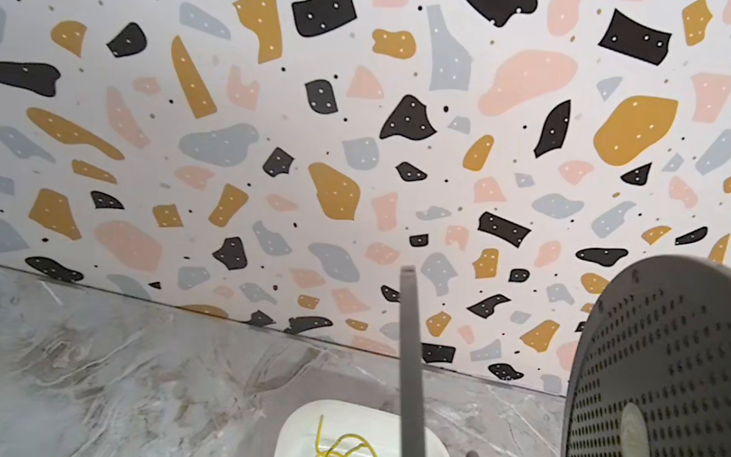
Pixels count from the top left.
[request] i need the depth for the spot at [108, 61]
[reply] Estimated at 18.1 in.
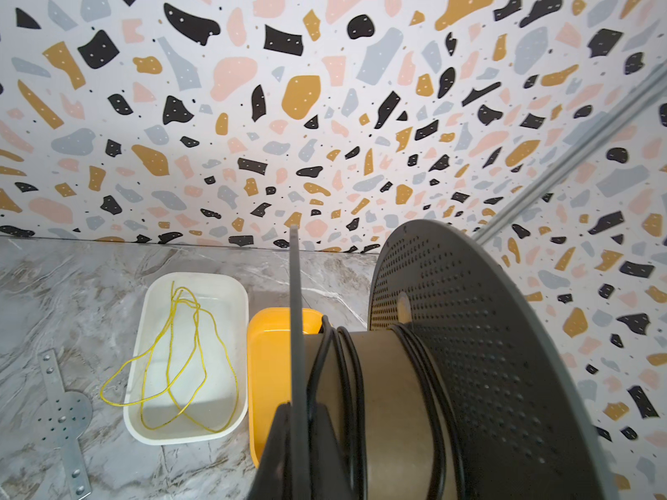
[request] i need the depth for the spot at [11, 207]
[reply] Estimated at 16.3 in.
